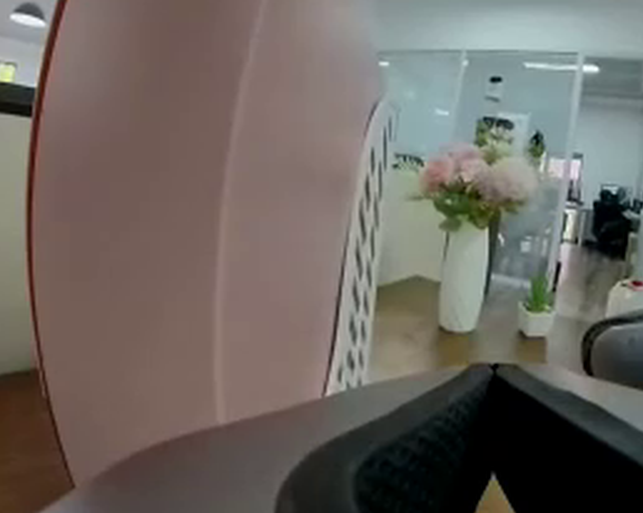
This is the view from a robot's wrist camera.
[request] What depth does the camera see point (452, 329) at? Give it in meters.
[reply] 0.590 m
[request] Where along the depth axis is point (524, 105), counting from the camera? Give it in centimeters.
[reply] 290.9 cm
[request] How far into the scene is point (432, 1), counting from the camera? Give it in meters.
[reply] 3.221 m
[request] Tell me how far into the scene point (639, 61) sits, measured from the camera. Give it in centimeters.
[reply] 208.1 cm
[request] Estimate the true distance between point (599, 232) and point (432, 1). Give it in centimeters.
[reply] 305.8 cm
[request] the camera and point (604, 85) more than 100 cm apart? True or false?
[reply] true
